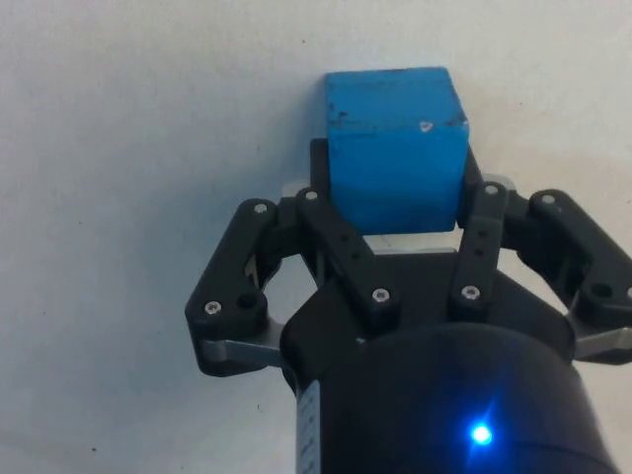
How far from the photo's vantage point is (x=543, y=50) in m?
0.246

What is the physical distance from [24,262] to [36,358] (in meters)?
0.082

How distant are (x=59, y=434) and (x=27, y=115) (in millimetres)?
255

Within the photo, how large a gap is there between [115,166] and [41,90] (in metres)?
0.044

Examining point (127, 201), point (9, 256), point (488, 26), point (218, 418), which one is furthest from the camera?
point (218, 418)

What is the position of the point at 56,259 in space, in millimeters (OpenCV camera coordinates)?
(-137, 6, 317)

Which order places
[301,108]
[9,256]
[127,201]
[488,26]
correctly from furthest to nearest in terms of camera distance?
[9,256] > [127,201] > [301,108] > [488,26]

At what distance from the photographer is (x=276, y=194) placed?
29.1cm

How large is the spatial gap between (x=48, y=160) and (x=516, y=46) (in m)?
0.210

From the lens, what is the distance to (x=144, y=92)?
0.256 m

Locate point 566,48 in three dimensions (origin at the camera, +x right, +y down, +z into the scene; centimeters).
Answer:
(10.0, -8.0, 24.5)

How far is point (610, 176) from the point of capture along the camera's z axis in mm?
287

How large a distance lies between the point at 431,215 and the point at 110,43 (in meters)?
0.144

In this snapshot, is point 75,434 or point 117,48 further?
point 75,434

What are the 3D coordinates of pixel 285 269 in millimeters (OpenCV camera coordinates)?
(-17, 12, 323)

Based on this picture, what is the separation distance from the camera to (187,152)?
0.275m

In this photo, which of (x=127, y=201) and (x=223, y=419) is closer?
(x=127, y=201)

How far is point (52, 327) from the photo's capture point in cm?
35.2

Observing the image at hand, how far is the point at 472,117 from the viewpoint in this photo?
265 millimetres

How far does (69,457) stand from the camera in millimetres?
444

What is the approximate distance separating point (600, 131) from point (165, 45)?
192 millimetres

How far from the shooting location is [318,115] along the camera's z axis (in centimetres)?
26.3

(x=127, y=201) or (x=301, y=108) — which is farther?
(x=127, y=201)
